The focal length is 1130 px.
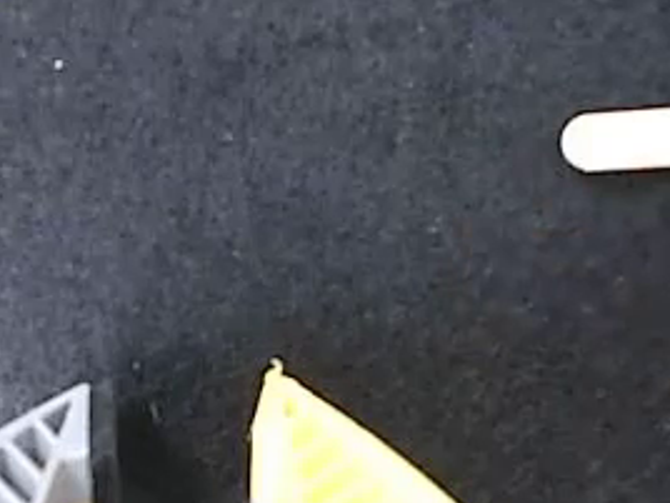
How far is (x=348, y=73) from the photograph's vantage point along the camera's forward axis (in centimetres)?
12.0

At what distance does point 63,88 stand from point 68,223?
0.048ft

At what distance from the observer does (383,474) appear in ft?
0.34

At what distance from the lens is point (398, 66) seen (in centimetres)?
12.1

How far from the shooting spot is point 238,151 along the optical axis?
12.1 cm

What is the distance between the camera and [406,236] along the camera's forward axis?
0.12 m

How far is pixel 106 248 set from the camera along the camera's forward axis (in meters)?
0.12

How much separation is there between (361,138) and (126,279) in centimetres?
2.9

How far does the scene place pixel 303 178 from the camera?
12.1 centimetres

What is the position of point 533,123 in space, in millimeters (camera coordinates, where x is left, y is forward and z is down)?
(-20, 122, -13)

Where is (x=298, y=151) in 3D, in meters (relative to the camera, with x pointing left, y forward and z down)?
(0.004, 0.121, -0.011)

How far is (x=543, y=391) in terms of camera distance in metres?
0.12

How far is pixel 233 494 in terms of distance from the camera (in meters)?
0.12

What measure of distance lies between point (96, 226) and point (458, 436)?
0.147ft

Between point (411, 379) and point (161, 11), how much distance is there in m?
0.05

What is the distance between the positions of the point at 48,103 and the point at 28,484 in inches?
1.61

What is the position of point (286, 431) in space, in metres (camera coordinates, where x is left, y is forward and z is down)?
(0.005, 0.109, 0.017)

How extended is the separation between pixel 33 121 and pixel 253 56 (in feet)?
0.08
